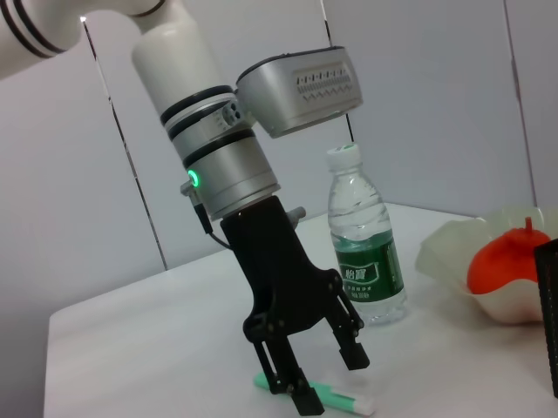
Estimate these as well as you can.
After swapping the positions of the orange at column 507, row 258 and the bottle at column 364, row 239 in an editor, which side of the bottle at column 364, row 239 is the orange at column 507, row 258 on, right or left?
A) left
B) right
A)
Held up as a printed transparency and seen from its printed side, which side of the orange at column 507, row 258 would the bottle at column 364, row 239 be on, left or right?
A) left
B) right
A)
